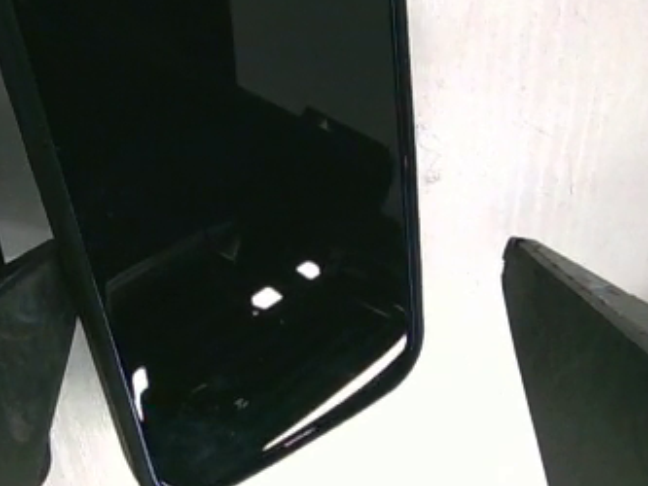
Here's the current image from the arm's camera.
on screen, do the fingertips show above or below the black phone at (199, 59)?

In the photo, the fingertips are below the black phone at (199, 59).

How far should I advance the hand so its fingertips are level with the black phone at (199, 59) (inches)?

The black phone at (199, 59): 0.8 inches.

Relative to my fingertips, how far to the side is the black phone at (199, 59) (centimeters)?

Just about 1.6 centimeters to the left.

